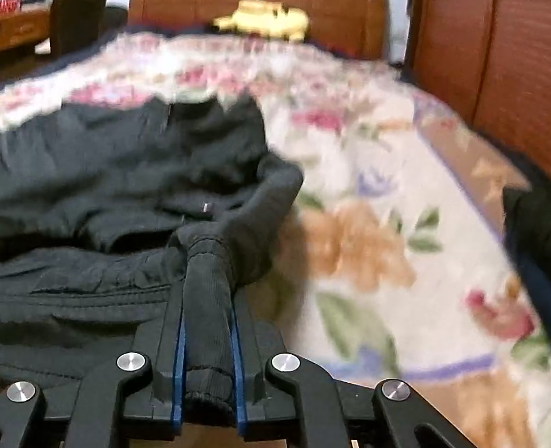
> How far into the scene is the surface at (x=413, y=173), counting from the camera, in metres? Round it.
It's about 0.54 metres away.
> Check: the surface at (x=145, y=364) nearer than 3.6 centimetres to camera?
No
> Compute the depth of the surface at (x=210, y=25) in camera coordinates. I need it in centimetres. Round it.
167 centimetres or so.
